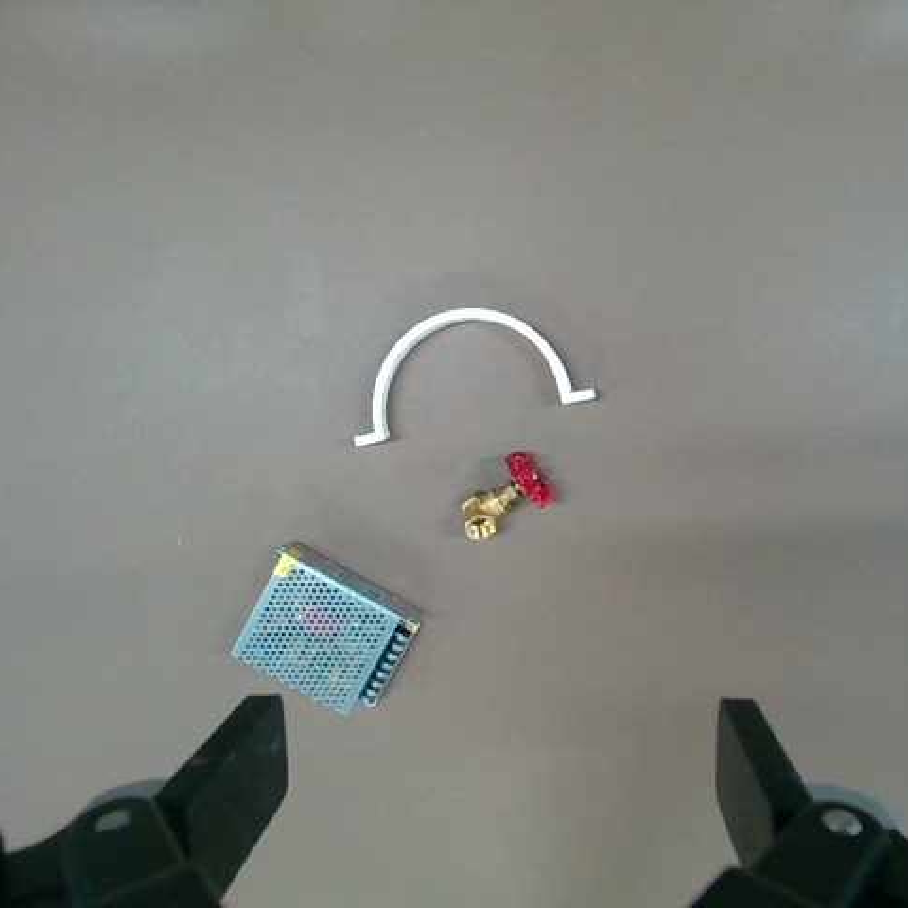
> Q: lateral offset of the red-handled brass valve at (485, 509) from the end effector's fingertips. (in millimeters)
41mm left
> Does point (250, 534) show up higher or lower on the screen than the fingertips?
higher
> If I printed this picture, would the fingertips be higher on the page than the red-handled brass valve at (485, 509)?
no
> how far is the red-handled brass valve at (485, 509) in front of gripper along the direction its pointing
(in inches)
17in
